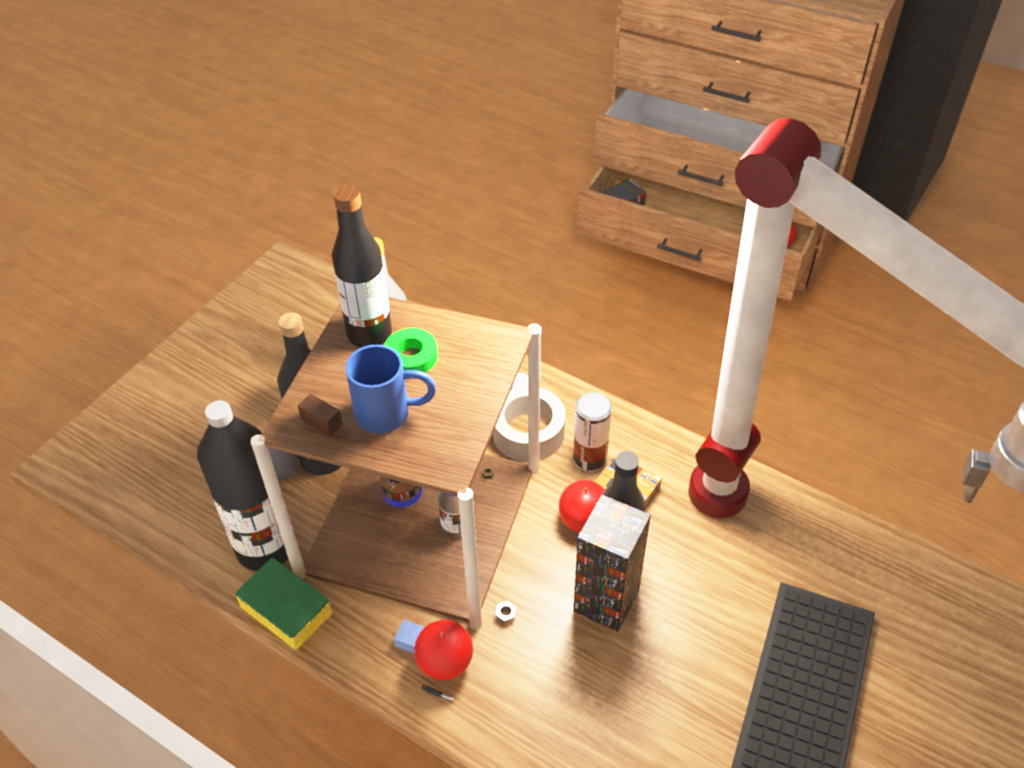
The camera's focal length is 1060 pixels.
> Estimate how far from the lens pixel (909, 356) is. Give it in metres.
2.64
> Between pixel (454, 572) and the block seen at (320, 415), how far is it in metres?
0.36
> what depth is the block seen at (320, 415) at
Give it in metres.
1.27
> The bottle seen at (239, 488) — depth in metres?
1.37
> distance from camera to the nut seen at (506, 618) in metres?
1.45
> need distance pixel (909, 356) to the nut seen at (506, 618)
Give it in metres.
1.59
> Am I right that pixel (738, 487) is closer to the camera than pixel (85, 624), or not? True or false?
True.
